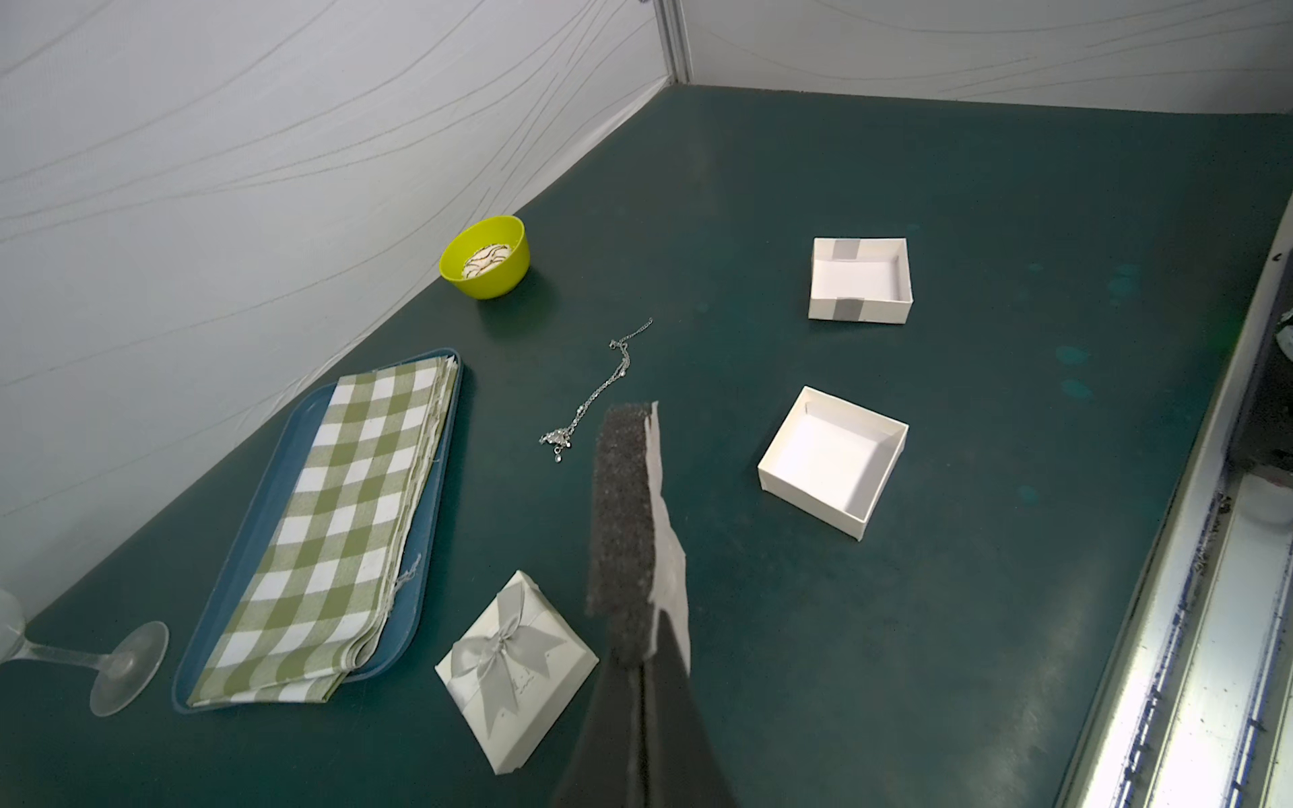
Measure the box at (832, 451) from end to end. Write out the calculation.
Physical size ≈ 7.8 cm
Opposite edges: (805, 510), (854, 404)
Apparent size = √((854 - 805)² + (510 - 404)²) = 117 px
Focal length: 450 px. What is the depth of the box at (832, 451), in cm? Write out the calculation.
Depth = focal length × physical size / apparent size = 450 × 7.8 / 117 = 30.0 cm
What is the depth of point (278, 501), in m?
0.461
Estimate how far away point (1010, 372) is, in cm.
32.5
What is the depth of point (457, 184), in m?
0.634
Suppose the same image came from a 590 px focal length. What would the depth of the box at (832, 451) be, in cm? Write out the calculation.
Depth = focal length × physical size / apparent size = 590 × 7.8 / 117 = 39.3 cm
